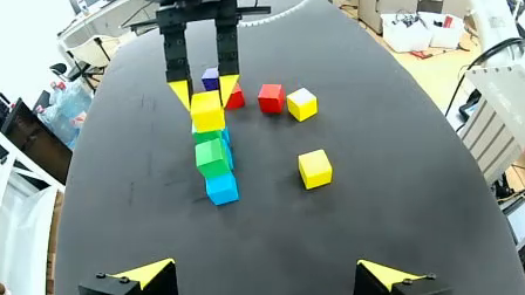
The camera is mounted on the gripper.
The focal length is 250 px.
If this image were projected onto a thin translucent screen, which side of the yellow cube seen at [314, 165] would the purple cube seen at [210, 80] seem to be on, right or left, to someone standing behind the screen?
1) left
2) right
2)
If the camera image is displayed rotated a half-turn, which side, right or left, would the green cube seen at [212, 163] be on relative to the yellow cube seen at [314, 165]?
1) right
2) left
1)
First claim: the purple cube seen at [210, 80] is nearer the camera than the yellow cube seen at [314, 165]. Second claim: the yellow cube seen at [314, 165] is nearer the camera than the purple cube seen at [210, 80]. Which is false, the second claim or the first claim?
1) the second claim
2) the first claim
2)
If a scanner read this picture from top to bottom, which of the red cube seen at [272, 93] or the blue cube seen at [220, 186] would get scanned first?
1) the blue cube
2) the red cube
2)
Is it true that the yellow cube seen at [314, 165] is closer to the camera than the purple cube seen at [210, 80]?
1) no
2) yes
2)
